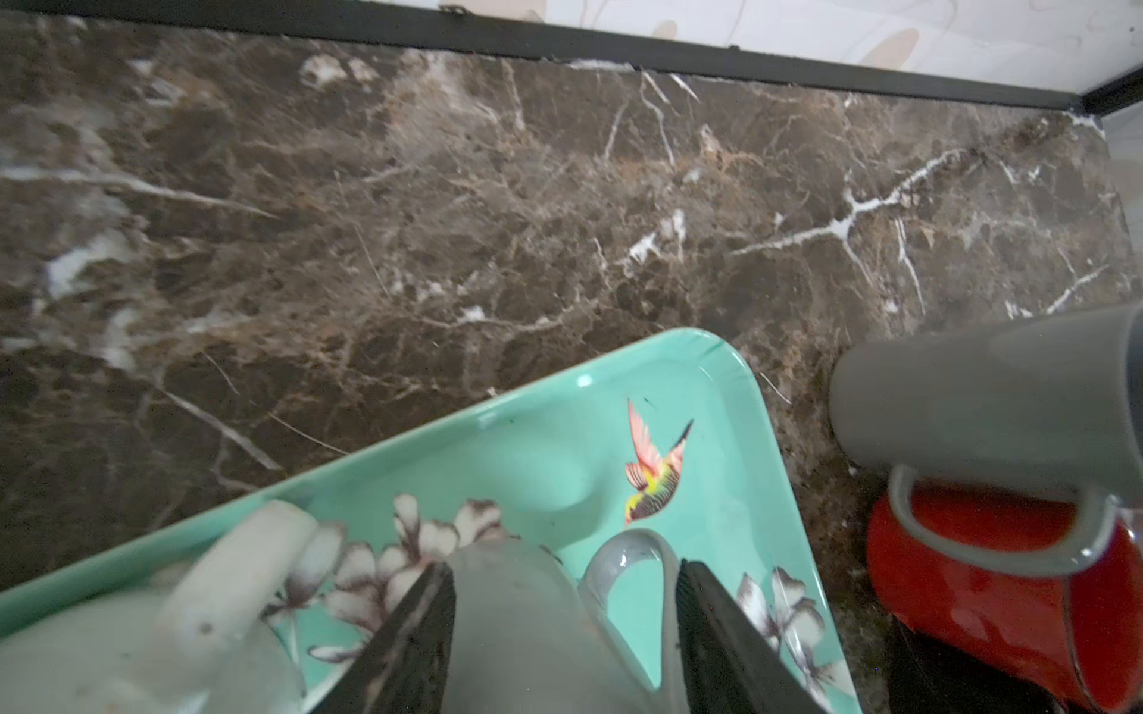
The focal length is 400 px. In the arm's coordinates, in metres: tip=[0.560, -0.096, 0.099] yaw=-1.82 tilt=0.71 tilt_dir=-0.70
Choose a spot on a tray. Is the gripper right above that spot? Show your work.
Tray: at (525, 445)
Where the gripper would land: (497, 518)
Gap right in the image: about 0.012 m
Gap up in the image: about 0.028 m
Image right, in the arm's axes = (cos(yaw), sin(yaw)) = (cos(-1.82), sin(-1.82)) = (-0.247, -0.969)
Image up, in the arm's axes = (-sin(yaw), cos(yaw)) = (0.969, -0.247)
Move = gap right * image right + gap up * image up = 0.012 * (-0.247, -0.969) + 0.028 * (0.969, -0.247) = (0.024, -0.019) m
Target = tip + move = (0.560, -0.096) + (0.024, -0.019) = (0.584, -0.115) m
Length of the move = sqrt(0.024^2 + (-0.019)^2) = 0.031 m
Lined up (within 0.02 m)? 0.031 >= 0.02, so no
